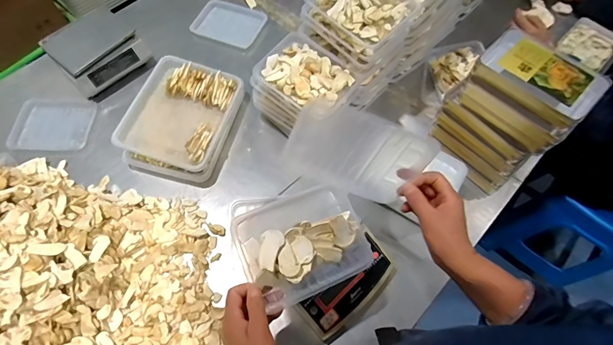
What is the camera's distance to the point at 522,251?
1.351 m

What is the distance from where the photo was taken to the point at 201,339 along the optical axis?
61.2cm

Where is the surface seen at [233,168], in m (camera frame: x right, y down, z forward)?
(-0.166, -0.010, 0.780)

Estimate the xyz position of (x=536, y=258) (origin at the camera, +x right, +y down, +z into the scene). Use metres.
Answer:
(0.819, 0.306, 1.324)

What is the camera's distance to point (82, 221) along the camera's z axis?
63.5 cm

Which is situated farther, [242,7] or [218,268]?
[242,7]

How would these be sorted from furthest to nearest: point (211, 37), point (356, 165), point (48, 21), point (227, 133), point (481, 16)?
point (48, 21) → point (481, 16) → point (211, 37) → point (227, 133) → point (356, 165)

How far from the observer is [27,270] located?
1.801 ft

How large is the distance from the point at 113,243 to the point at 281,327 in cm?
34.7

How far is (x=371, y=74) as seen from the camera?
2.310 ft

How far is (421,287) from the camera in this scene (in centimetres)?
67.5

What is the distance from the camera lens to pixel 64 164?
2.483 feet

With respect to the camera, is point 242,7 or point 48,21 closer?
point 242,7

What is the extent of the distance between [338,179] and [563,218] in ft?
3.161

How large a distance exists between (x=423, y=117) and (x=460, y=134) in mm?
143

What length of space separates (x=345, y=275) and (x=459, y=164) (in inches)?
14.10

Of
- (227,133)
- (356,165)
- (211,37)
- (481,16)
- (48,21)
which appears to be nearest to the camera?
(356,165)

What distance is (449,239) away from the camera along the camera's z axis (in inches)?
18.32

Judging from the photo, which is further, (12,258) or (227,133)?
(227,133)

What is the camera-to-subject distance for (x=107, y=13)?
900 mm

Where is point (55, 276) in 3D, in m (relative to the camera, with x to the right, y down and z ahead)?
(-0.418, 0.173, 0.566)

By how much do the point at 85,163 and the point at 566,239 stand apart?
166.7 cm

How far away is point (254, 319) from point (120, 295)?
34.4 cm
